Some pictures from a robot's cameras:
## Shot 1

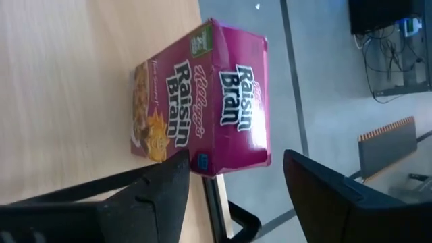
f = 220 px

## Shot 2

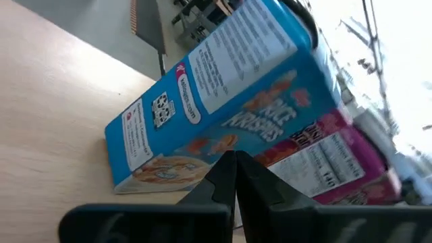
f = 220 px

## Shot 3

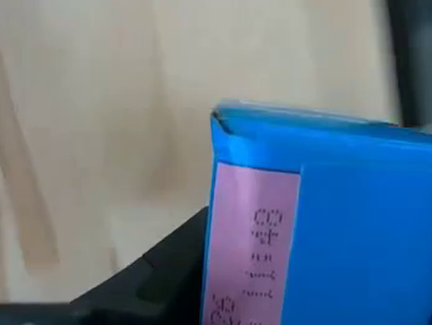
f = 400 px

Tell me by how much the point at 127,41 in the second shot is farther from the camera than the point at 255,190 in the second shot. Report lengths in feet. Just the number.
6
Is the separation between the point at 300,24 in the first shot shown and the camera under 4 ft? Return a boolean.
false
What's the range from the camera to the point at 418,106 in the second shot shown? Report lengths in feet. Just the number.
11
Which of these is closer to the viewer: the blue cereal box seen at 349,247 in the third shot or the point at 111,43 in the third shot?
blue cereal box seen at 349,247 in the third shot
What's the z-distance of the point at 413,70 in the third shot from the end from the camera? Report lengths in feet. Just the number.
9
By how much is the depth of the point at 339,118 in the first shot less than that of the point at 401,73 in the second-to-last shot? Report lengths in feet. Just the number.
4
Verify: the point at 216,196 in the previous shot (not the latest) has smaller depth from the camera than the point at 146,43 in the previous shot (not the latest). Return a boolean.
true
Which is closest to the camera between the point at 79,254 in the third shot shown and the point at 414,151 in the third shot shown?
point at 414,151 in the third shot shown
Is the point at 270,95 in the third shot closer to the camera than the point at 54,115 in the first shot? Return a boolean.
false
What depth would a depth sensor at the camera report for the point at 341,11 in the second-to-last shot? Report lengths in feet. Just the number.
12
